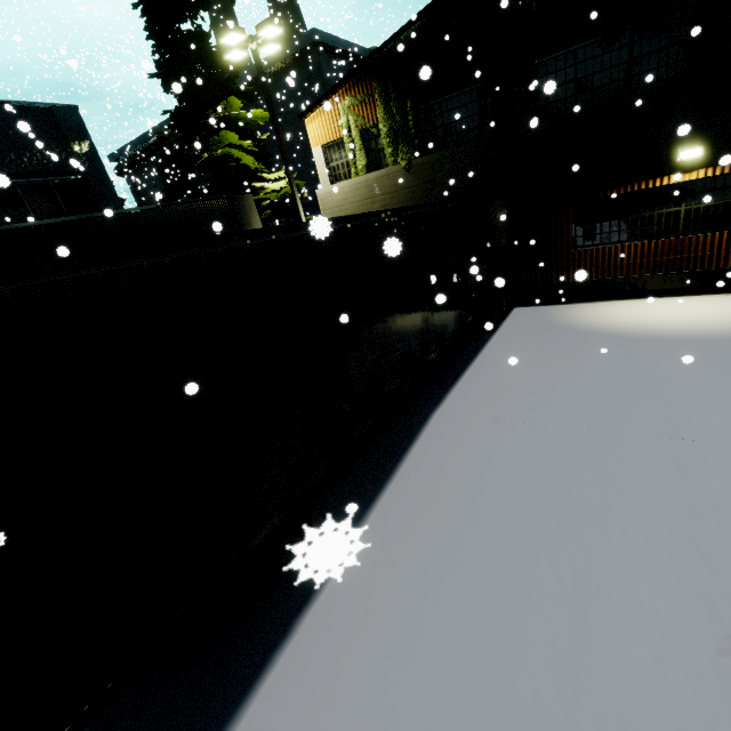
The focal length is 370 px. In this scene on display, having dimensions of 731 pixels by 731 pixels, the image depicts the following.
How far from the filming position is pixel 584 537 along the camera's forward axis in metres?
4.19

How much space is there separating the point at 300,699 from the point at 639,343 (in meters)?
9.40

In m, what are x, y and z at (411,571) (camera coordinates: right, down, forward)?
(0.54, 2.43, 4.30)

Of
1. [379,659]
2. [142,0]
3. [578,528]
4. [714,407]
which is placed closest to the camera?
[379,659]

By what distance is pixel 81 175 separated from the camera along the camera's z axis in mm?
15297

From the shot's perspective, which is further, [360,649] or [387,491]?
[387,491]

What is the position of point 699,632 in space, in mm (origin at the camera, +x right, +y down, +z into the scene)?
(2905, 2319, 3178)

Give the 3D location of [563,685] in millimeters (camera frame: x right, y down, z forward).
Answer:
(1662, 2686, 3064)

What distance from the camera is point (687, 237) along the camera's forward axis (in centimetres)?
1052

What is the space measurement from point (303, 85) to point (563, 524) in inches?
1403

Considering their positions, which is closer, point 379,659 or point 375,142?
point 379,659

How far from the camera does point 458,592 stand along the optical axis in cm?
396

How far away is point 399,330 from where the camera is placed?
6.03m

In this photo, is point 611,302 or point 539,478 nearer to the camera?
point 539,478

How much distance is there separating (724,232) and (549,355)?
21.6 ft

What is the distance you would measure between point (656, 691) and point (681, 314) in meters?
9.99

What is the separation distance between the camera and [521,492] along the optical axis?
4.98 meters

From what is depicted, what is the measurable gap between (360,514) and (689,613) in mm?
3600

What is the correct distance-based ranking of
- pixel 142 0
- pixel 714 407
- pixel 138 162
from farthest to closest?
1. pixel 138 162
2. pixel 142 0
3. pixel 714 407

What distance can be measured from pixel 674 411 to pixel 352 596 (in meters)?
5.66

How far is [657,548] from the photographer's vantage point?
3.89 m

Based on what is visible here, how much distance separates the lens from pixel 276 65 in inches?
1136

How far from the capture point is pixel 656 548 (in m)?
3.90
